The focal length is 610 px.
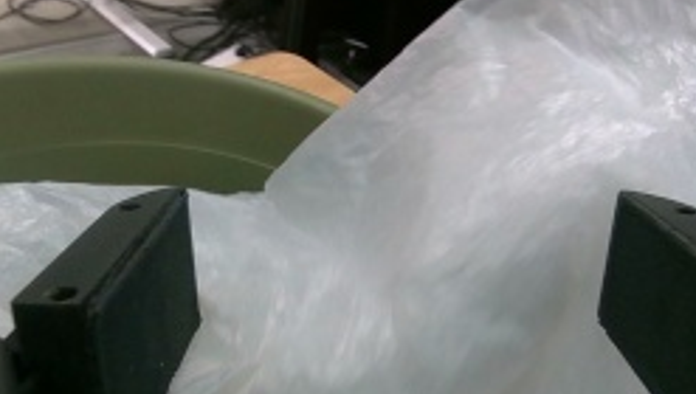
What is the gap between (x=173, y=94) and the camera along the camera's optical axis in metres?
0.23

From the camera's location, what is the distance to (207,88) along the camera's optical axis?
225 mm

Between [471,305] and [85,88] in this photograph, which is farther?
[85,88]

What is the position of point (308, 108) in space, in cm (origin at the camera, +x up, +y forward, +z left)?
(3.1, 21.9, 1.4)

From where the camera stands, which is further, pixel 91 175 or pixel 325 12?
pixel 325 12

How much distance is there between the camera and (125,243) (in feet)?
0.28

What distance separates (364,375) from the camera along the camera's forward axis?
0.11 metres

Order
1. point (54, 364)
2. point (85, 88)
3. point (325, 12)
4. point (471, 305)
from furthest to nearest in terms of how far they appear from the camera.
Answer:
point (325, 12) > point (85, 88) > point (471, 305) > point (54, 364)

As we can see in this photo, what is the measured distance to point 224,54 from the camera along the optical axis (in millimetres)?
1891

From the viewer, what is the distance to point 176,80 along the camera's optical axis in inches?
8.80

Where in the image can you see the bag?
[446,260]

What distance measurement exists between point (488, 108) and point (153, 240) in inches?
3.23

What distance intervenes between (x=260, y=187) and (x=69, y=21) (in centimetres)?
190.2

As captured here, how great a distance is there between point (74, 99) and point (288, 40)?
1.54 m

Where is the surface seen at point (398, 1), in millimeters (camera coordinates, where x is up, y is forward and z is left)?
(502, 1618, -133)

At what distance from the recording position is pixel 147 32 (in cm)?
189.1

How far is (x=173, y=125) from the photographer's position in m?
0.23

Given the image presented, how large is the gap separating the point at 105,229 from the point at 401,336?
0.06 metres
